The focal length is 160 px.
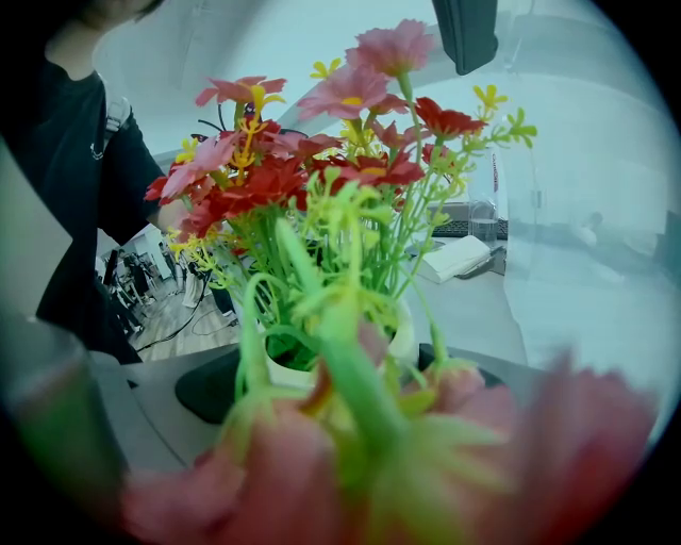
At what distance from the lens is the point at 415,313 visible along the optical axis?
0.193 metres

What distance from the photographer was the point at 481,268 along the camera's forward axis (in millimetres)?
226

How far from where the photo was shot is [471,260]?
0.782ft

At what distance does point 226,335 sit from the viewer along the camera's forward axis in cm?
135.3

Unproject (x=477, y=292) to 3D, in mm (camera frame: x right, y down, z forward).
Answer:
(202, 37, 188)

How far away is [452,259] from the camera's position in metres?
0.247

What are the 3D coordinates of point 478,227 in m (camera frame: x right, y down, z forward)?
(0.306, -0.086, 0.279)

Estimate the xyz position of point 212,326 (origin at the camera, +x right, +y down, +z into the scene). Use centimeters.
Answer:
(-143.9, 68.4, 151.4)

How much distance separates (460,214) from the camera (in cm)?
44.8

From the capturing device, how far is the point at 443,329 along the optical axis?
159mm

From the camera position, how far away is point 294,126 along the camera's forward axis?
0.875m

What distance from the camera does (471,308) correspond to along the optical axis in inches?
6.62
